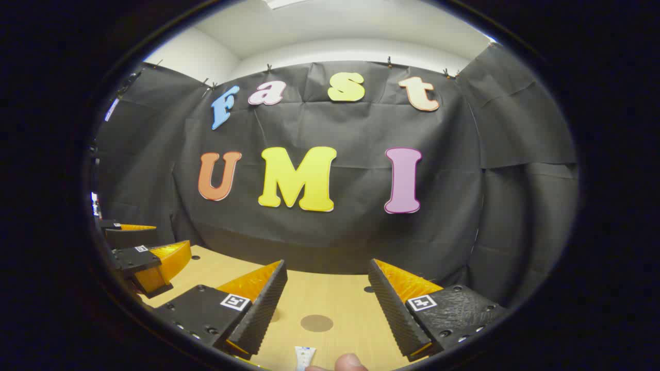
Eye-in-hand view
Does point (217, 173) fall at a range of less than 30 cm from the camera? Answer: no
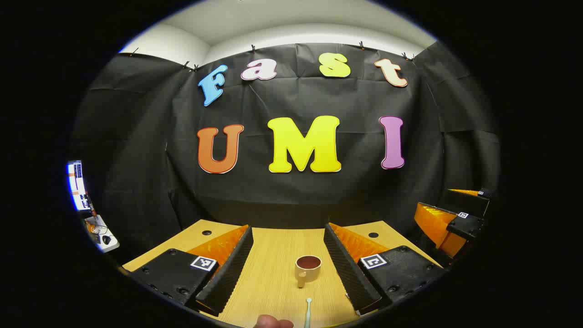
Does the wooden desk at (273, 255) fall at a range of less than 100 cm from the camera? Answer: yes
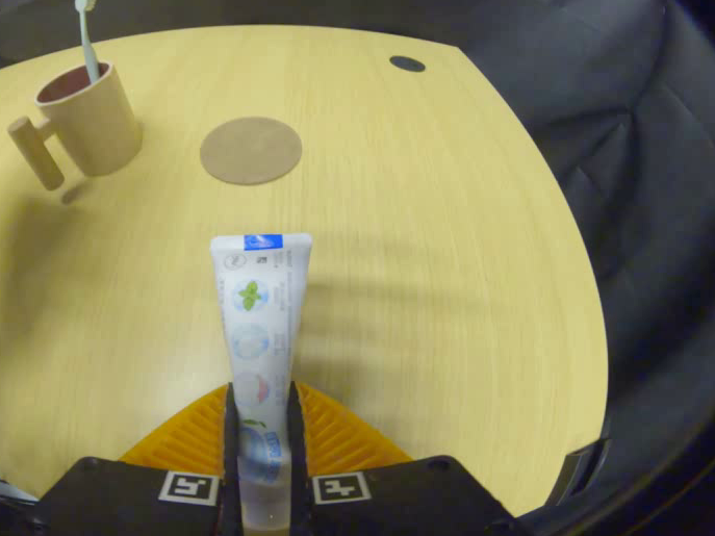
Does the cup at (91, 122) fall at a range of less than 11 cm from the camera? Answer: no
